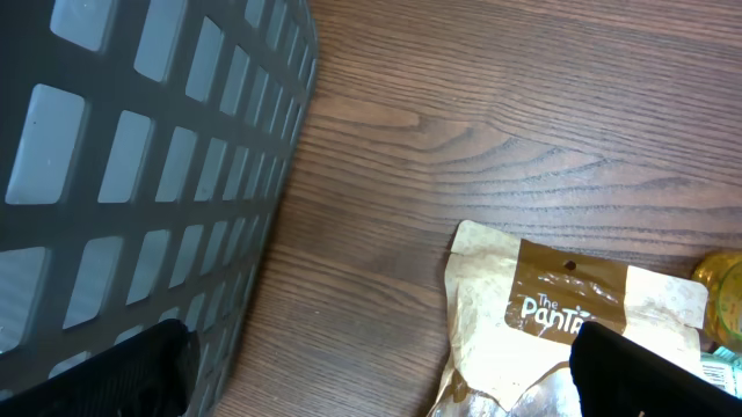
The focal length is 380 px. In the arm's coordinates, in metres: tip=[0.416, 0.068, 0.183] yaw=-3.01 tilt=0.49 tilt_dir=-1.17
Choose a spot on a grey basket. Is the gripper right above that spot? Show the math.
Grey basket: pixel (158, 87)
Going straight down, the gripper lands at: (406, 259)
Error right in the image ~ -0.066 m
Error up in the image ~ 0.070 m
Image right, in the arm's axes = (cos(yaw), sin(yaw)) = (cos(-3.01), sin(-3.01)) = (-0.991, -0.131)
Image up, in the arm's axes = (-sin(yaw), cos(yaw)) = (0.131, -0.991)
Move = error right * image right + error up * image up = -0.066 * (-0.991, -0.131) + 0.070 * (0.131, -0.991) = (0.075, -0.061) m
New position = tip + move = (0.416, 0.068) + (0.075, -0.061) = (0.491, 0.007) m
Length of the move = sqrt(0.075**2 + (-0.061)**2) = 0.097 m
Lined up (within 0.02 m)? 0.097 >= 0.02, so no
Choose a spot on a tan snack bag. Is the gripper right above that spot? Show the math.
Tan snack bag: pixel (526, 290)
Going straight down, the gripper lands at: (406, 259)
Error right in the image ~ 0.079 m
Error up in the image ~ -0.014 m
Image right, in the arm's axes = (cos(yaw), sin(yaw)) = (cos(-3.01), sin(-3.01)) = (-0.991, -0.131)
Image up, in the arm's axes = (-sin(yaw), cos(yaw)) = (0.131, -0.991)
Move = error right * image right + error up * image up = 0.079 * (-0.991, -0.131) + (-0.014) * (0.131, -0.991) = (-0.080, 0.004) m
New position = tip + move = (0.416, 0.068) + (-0.080, 0.004) = (0.336, 0.072) m
Length of the move = sqrt((-0.080)**2 + 0.004**2) = 0.080 m
Lined up (within 0.02 m)? 0.080 >= 0.02, so no
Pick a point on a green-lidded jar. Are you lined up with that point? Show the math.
Green-lidded jar: pixel (717, 273)
Going straight down, the gripper lands at: (406, 259)
Error right in the image ~ 0.193 m
Error up in the image ~ -0.001 m
Image right, in the arm's axes = (cos(yaw), sin(yaw)) = (cos(-3.01), sin(-3.01)) = (-0.991, -0.131)
Image up, in the arm's axes = (-sin(yaw), cos(yaw)) = (0.131, -0.991)
Move = error right * image right + error up * image up = 0.193 * (-0.991, -0.131) + (-0.001) * (0.131, -0.991) = (-0.191, -0.024) m
New position = tip + move = (0.416, 0.068) + (-0.191, -0.024) = (0.225, 0.044) m
Length of the move = sqrt((-0.191)**2 + (-0.024)**2) = 0.193 m
Lined up (within 0.02 m)? 0.193 >= 0.02, so no
